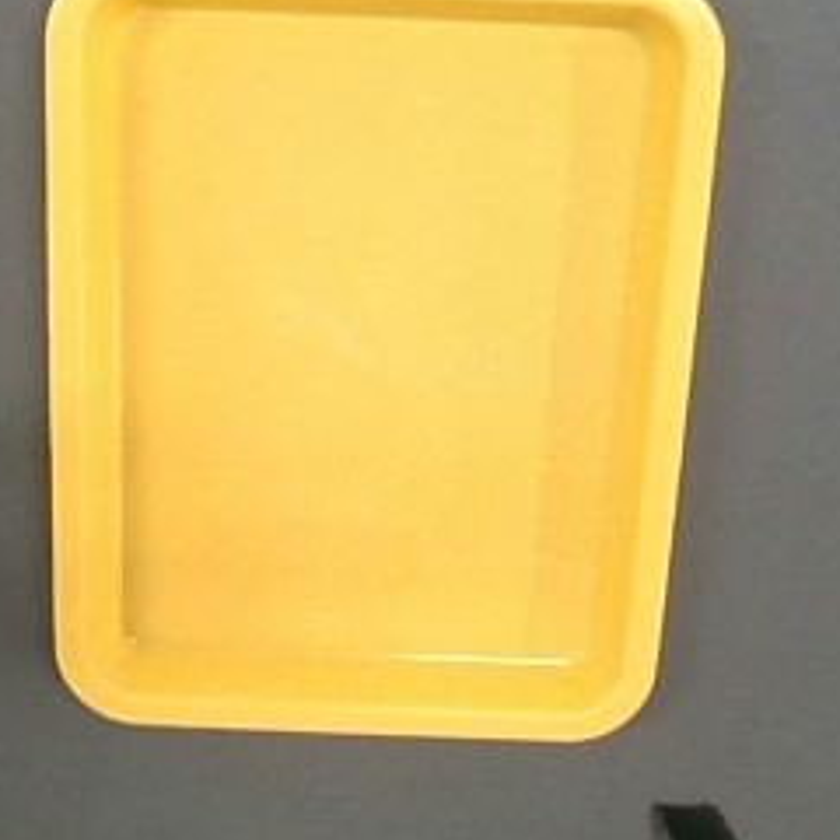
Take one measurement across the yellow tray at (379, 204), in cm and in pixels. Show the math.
True size: about 26.3 cm
Edge pixels: (55, 331), (692, 357)
Size in pixels = sqrt((692 - 55)^2 + (357 - 331)^2) = 638 px
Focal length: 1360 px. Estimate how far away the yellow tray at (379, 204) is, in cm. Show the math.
Distance = focal length * true size / size in pixels = 1360 * 26.3 / 638 = 56.1 cm
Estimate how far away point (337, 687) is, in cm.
61.5
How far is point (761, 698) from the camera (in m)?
0.63
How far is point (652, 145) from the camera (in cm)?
55.5
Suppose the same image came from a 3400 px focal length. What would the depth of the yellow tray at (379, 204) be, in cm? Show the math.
Distance = focal length * true size / size in pixels = 3400 * 26.3 / 638 = 140.2 cm
